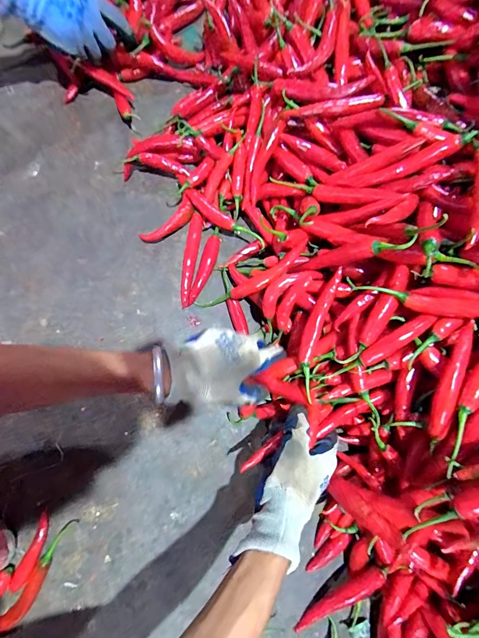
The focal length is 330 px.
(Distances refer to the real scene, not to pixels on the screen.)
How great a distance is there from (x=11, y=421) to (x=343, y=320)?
17.06 inches

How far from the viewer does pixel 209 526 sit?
40.8 cm

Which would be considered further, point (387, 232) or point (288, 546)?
point (387, 232)

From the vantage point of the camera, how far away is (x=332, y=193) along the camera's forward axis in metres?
0.402

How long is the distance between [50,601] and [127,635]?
9.9 cm

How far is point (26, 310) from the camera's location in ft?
1.451

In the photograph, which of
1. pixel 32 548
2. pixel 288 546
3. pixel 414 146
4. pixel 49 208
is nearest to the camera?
pixel 288 546

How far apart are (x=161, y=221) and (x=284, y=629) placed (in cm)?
54.9

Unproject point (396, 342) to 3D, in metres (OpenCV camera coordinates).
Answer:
(0.156, 0.023, 0.323)

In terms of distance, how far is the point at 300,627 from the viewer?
38.8 centimetres

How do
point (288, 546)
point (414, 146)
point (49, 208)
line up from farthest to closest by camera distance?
point (49, 208) → point (414, 146) → point (288, 546)

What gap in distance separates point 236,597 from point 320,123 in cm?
51.4

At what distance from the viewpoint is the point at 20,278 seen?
44.8 cm

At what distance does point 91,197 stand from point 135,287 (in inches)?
6.03

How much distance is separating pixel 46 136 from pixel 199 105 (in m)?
0.239

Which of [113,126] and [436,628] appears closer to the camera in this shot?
[436,628]

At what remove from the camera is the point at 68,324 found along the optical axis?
1.450 feet

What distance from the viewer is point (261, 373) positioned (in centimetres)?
39.5

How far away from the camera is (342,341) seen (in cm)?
37.2

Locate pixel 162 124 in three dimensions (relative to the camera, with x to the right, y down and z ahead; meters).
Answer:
(-0.118, -0.297, 0.496)

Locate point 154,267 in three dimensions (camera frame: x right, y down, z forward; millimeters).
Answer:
(-121, -74, 463)

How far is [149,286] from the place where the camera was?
0.459m
